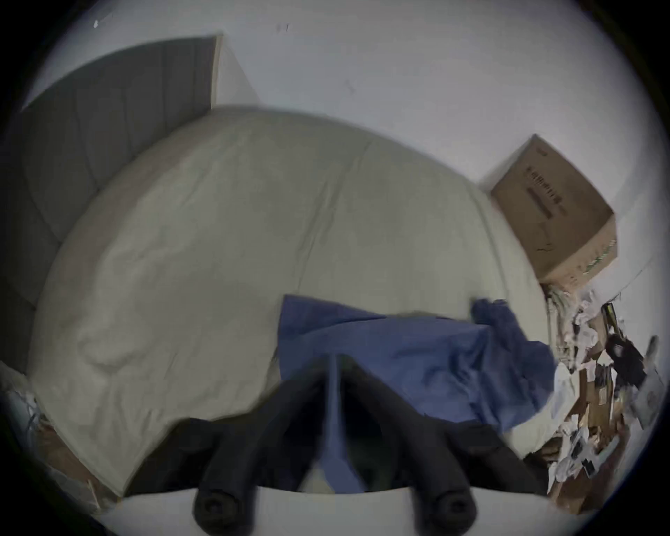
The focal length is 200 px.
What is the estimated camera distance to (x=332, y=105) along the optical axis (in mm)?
645

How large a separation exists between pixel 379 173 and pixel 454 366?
465 mm

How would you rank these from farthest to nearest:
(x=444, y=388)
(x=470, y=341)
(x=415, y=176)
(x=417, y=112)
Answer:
1. (x=417, y=112)
2. (x=415, y=176)
3. (x=470, y=341)
4. (x=444, y=388)

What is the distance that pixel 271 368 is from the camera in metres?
0.18

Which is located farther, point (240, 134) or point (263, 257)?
point (240, 134)

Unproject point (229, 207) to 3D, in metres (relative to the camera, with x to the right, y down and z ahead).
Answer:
(-0.170, -0.099, 0.282)

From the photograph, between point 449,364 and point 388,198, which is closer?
point 449,364

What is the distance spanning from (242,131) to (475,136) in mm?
977

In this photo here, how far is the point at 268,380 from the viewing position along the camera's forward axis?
0.580 feet

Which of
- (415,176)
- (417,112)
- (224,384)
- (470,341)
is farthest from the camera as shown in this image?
(417,112)

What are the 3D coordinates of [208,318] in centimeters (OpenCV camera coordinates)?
(-14.4, 5.5, 19.1)

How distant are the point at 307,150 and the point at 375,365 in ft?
1.63

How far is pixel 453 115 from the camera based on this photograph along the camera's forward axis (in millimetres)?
592

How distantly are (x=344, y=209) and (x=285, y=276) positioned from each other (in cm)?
17.8

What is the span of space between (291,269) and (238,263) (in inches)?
2.77

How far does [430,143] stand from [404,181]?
0.48 meters

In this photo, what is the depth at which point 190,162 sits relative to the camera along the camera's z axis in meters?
0.32

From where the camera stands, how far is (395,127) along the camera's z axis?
2.294 feet

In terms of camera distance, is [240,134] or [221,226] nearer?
[221,226]

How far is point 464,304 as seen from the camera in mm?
314

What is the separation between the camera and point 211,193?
0.29m

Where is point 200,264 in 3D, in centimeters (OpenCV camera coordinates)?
(-17.6, -0.6, 22.0)

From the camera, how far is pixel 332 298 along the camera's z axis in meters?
0.25
